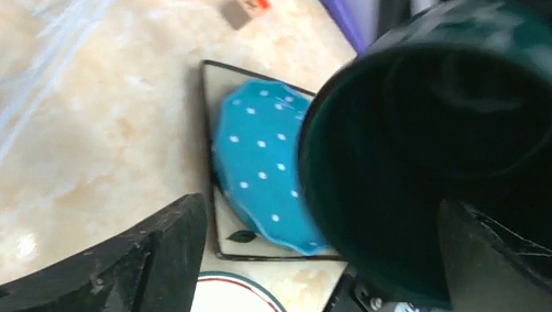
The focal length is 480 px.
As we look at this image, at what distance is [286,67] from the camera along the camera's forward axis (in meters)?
0.63

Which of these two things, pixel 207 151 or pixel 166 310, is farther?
pixel 207 151

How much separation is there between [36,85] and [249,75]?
0.720 feet

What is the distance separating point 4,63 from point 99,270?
368 millimetres

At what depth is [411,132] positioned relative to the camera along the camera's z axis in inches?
7.40

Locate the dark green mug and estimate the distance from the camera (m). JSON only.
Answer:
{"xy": [461, 137], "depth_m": 0.184}

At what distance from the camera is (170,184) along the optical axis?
1.487ft

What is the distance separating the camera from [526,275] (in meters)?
0.08

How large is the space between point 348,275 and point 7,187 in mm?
363

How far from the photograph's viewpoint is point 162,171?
45.2cm

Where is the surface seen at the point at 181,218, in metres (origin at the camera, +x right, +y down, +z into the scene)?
(-0.024, 0.016, 0.126)

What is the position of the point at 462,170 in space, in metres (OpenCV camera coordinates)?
(0.075, 0.006, 0.184)

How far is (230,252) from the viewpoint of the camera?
1.472 feet

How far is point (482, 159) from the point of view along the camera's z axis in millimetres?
181

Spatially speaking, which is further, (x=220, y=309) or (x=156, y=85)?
(x=156, y=85)

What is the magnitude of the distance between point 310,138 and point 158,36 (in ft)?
1.35

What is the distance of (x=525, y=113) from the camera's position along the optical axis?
0.565 ft

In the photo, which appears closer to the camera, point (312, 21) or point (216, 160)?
point (216, 160)
